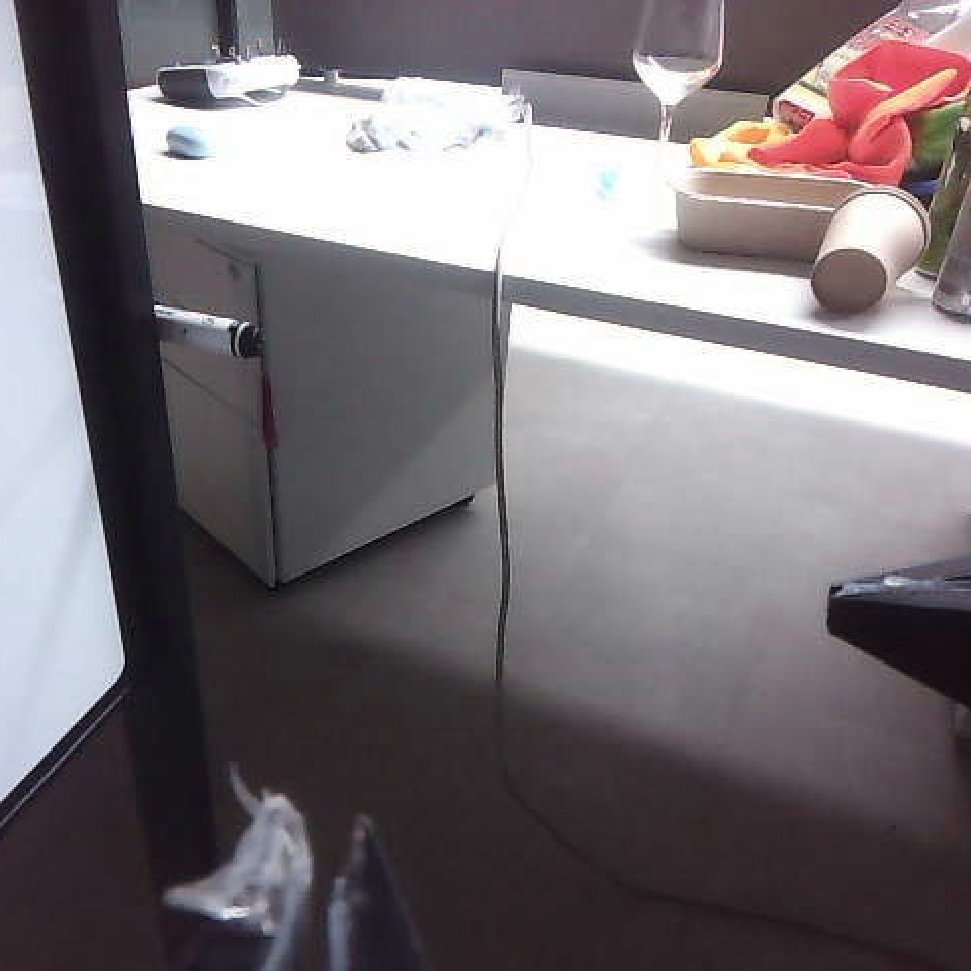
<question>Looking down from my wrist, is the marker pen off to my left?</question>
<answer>Yes.</answer>
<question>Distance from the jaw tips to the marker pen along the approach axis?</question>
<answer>0.317 m more.</answer>
